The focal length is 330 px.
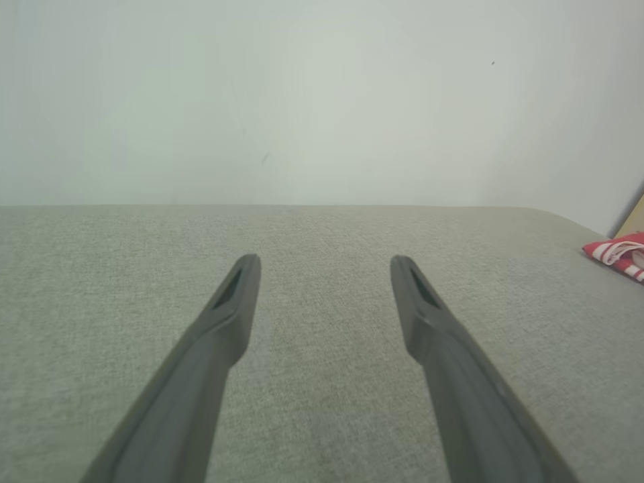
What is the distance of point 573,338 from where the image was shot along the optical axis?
20.6 cm

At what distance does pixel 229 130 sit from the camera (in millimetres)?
438

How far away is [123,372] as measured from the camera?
0.391 feet

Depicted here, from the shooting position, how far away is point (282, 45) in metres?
0.417

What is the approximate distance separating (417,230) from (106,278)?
10.25 inches

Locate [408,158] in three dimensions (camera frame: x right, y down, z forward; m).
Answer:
(0.155, -0.149, 0.590)

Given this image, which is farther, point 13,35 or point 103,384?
point 13,35

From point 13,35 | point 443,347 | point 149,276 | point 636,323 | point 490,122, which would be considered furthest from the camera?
point 490,122

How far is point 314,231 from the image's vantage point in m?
0.275

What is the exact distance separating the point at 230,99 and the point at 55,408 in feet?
1.312

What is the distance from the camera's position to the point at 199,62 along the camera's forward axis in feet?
1.269

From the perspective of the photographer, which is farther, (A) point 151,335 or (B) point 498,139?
(B) point 498,139

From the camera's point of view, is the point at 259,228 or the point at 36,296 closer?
the point at 36,296

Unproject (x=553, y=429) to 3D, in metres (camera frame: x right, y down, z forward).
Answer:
(0.105, 0.085, 0.141)

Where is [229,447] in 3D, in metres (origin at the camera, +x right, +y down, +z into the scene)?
(-0.031, 0.070, 0.105)

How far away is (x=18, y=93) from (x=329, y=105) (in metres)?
0.369

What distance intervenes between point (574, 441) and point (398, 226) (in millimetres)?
215

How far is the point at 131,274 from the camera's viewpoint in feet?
0.565

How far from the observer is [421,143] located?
586mm

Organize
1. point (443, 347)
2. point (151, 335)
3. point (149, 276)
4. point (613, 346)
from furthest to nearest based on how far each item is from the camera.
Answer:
point (613, 346) > point (149, 276) > point (151, 335) > point (443, 347)

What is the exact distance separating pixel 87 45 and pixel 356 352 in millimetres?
414

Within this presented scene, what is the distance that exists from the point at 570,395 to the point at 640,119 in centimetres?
104.6

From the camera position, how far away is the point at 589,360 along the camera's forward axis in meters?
0.190
